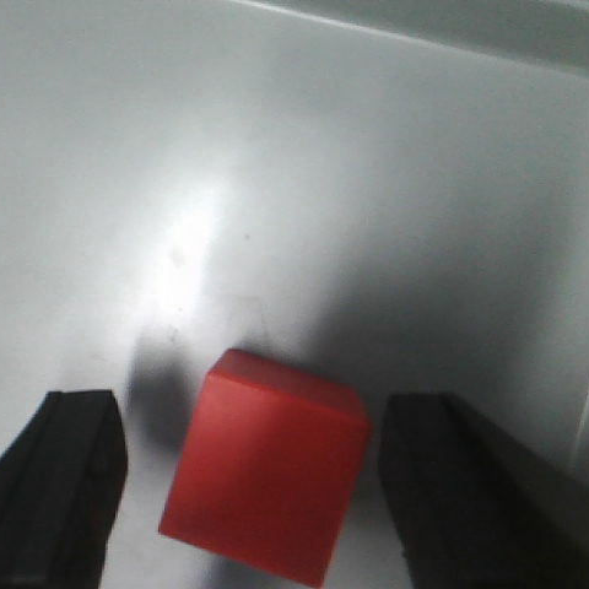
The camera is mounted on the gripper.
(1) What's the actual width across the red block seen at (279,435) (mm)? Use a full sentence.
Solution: A gripper closing on the red block seen at (279,435) needs an opening of about 35 mm.
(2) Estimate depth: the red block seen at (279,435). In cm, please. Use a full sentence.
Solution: The distance from the camera to the red block seen at (279,435) is 12.5 cm.
